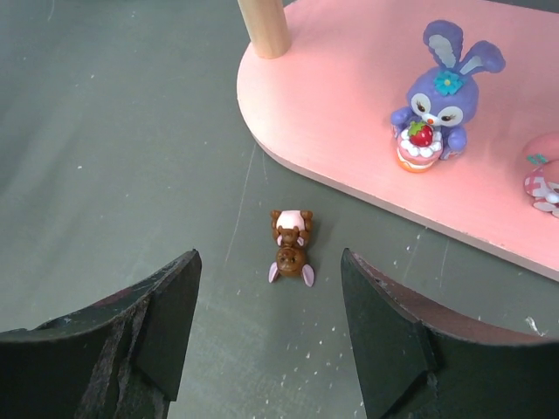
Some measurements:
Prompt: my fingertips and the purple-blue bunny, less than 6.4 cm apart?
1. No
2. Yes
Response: 1.

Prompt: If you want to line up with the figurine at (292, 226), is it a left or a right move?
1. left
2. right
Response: 2.

